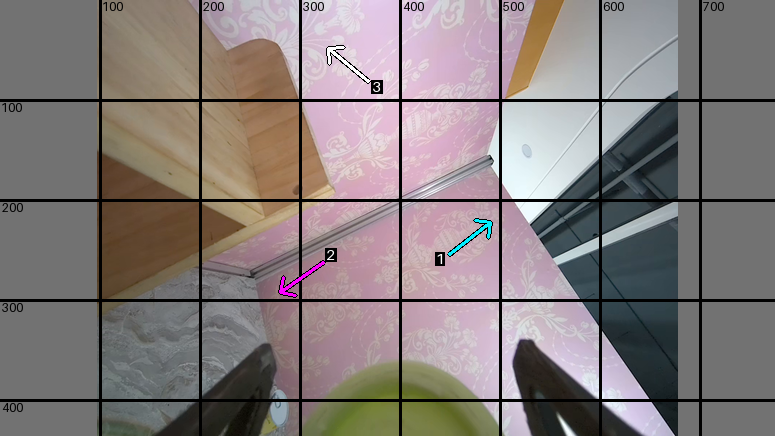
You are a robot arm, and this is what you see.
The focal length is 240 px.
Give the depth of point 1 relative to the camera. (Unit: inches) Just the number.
33.5
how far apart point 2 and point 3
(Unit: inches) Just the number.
30.6
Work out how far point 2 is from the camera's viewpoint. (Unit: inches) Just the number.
35.4
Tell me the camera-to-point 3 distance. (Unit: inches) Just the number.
15.0
